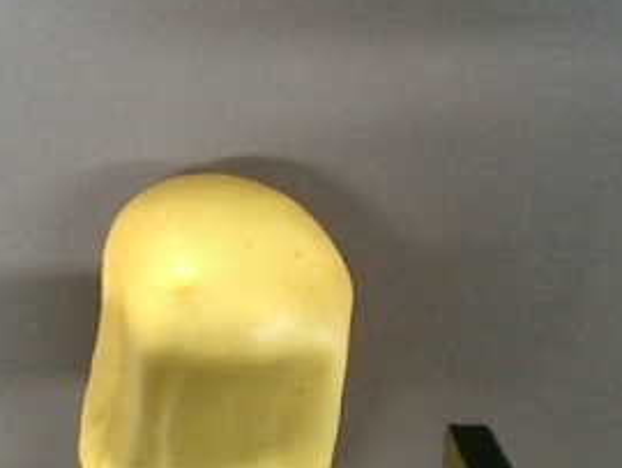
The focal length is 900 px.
Looking through the camera, the potato near (x=217, y=393) is about 168 mm away.
The depth of pixel (x=349, y=379) is 222 mm.
Going straight from the potato near (x=217, y=393) to pixel (x=611, y=227) covers 105 mm.
The 3D distance between pixel (x=296, y=91) and pixel (x=505, y=107) comes to 48 mm.
Pixel (x=480, y=231) lies at a distance from pixel (x=349, y=379) of about 48 mm.
The distance between the camera and pixel (x=611, y=227) comes out to 216 mm.
Measured from the camera, pixel (x=296, y=91) is 200 mm away.
The distance from the camera to pixel (x=454, y=416) is 229 mm.
